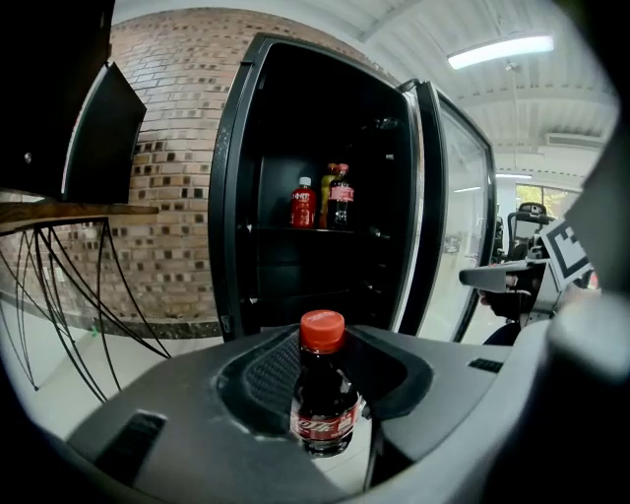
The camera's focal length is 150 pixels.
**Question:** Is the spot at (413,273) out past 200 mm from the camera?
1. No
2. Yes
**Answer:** 2. Yes

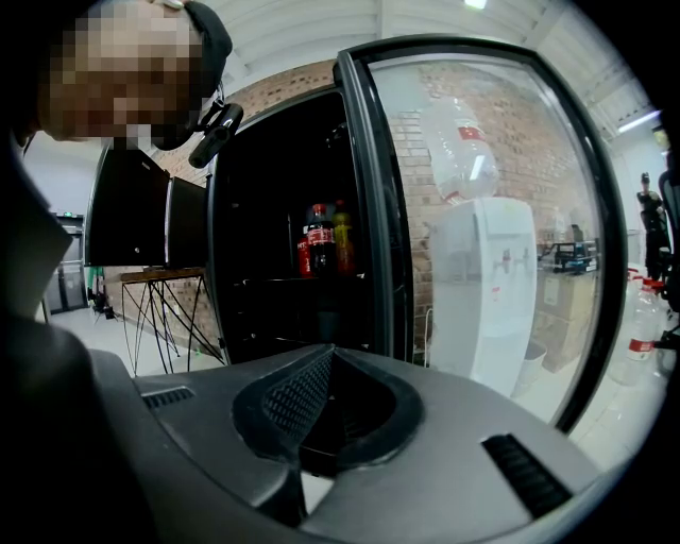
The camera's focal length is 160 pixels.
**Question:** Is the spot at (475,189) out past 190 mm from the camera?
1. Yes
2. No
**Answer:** 1. Yes

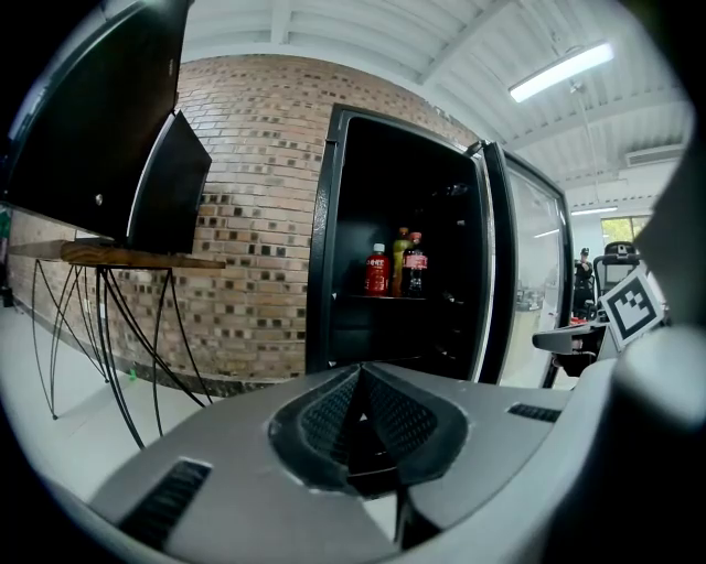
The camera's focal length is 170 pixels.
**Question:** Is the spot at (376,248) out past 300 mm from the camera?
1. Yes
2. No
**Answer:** 1. Yes

